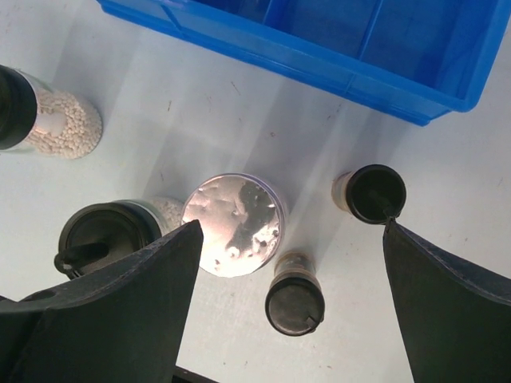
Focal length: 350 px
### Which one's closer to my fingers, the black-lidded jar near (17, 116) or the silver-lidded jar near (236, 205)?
The silver-lidded jar

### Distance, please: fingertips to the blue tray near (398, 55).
Roughly 25.7 cm

